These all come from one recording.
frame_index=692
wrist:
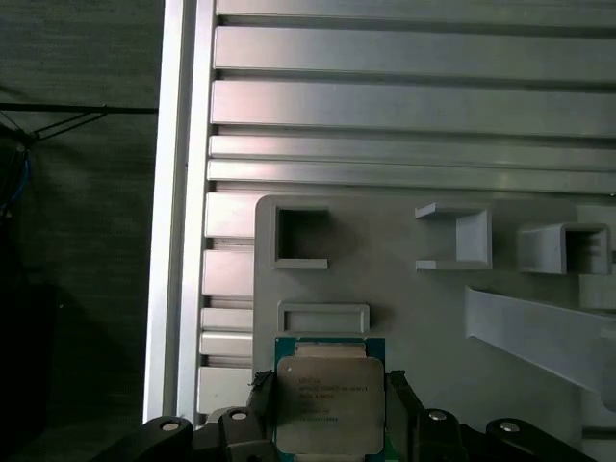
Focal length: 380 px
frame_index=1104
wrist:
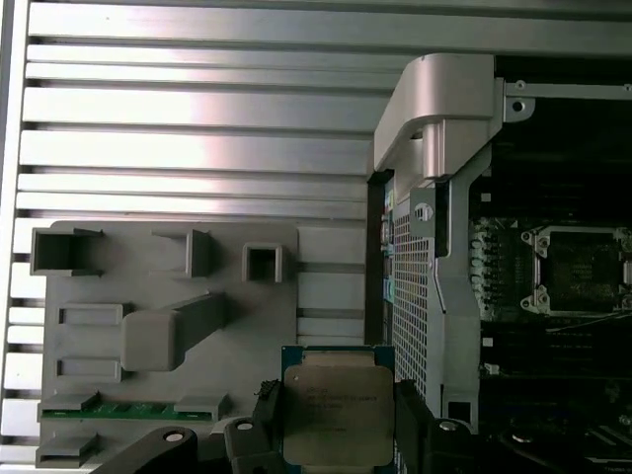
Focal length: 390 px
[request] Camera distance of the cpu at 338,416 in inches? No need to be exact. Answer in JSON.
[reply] {"answer_in": 6}
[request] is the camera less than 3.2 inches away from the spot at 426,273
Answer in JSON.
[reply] {"answer": false}
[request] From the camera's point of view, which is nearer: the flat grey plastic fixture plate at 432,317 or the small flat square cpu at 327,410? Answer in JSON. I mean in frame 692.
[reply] {"answer": "small flat square cpu"}
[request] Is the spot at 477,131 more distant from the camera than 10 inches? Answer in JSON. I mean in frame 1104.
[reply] {"answer": false}
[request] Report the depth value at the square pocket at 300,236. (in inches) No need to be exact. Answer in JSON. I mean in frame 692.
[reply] {"answer_in": 10}
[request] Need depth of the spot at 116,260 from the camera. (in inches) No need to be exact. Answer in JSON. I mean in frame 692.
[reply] {"answer_in": 43}
